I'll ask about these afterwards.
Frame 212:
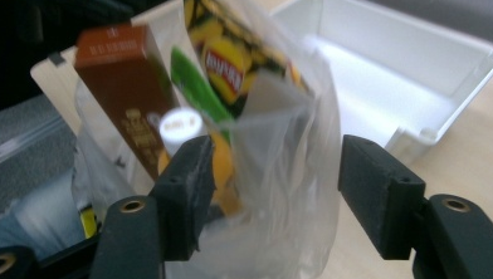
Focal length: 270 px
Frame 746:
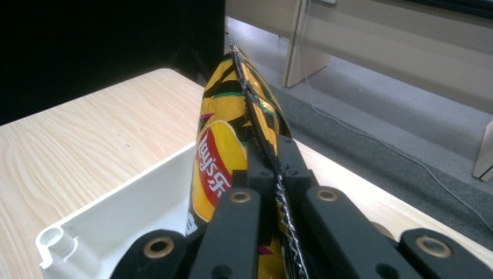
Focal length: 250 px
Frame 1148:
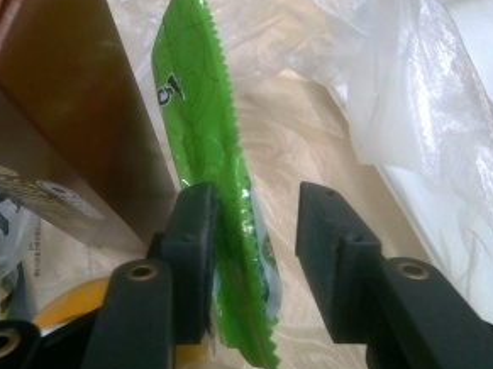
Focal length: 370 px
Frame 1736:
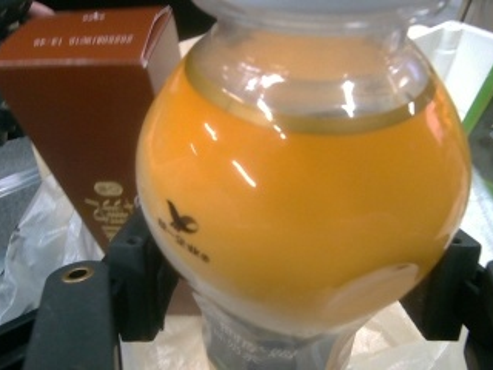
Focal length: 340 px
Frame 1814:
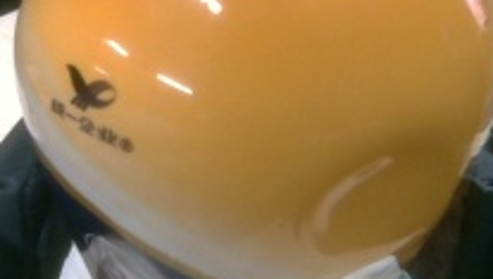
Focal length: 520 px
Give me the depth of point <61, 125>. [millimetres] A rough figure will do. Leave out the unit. 60
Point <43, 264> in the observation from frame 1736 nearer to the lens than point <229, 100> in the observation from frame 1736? No
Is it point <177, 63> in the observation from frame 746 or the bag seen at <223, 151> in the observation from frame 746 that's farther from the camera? point <177, 63> in the observation from frame 746
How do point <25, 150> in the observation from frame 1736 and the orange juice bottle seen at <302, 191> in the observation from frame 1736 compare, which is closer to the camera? orange juice bottle seen at <302, 191> in the observation from frame 1736
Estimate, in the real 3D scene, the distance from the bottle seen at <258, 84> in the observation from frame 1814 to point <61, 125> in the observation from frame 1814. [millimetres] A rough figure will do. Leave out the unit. 25
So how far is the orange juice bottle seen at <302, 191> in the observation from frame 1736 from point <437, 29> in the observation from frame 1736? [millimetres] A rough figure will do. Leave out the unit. 386
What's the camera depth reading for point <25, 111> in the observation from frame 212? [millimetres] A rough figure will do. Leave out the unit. 1383
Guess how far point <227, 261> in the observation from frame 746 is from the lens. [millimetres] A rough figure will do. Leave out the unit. 51
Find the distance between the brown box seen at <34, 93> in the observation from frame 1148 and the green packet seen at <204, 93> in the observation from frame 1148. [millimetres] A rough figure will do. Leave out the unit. 45
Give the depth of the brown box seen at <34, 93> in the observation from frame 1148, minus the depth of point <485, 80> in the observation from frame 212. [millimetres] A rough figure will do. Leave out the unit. -227
